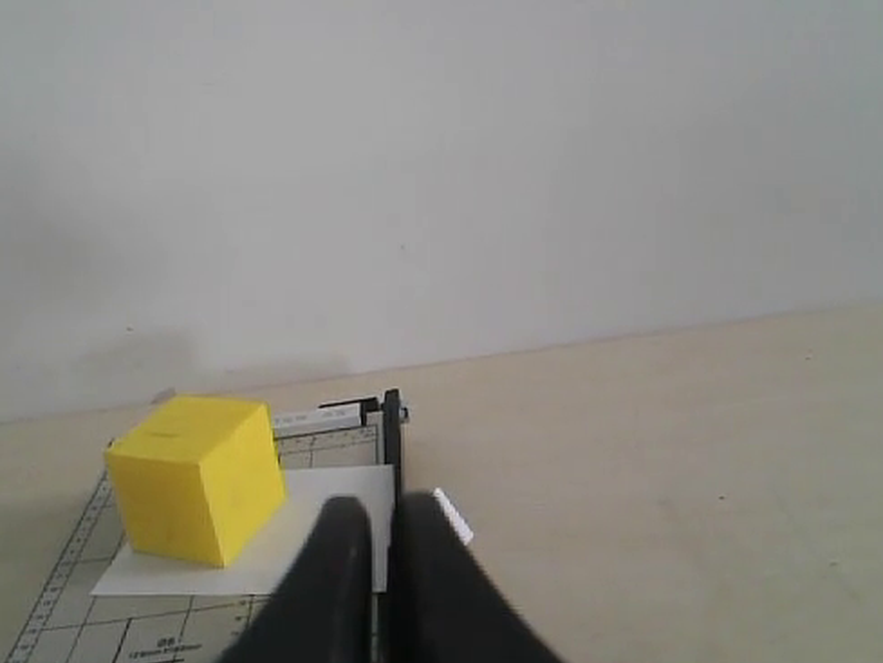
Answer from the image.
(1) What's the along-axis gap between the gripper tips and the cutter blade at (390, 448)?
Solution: 36.2 cm
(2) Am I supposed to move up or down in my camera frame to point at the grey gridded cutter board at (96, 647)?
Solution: Down
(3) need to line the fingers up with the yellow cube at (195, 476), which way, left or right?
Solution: Left
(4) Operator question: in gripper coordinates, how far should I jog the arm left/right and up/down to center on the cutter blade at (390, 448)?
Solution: Right by 0.9 cm / down by 18.3 cm
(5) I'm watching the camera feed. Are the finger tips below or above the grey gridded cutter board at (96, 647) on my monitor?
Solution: Above
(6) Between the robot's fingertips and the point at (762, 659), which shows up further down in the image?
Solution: The point at (762, 659)
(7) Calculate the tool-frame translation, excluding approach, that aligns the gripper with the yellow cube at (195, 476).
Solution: Left by 8.6 cm / down by 14.7 cm
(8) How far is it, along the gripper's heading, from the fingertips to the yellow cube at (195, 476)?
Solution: 27.2 cm
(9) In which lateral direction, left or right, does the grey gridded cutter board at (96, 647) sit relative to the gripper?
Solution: Left
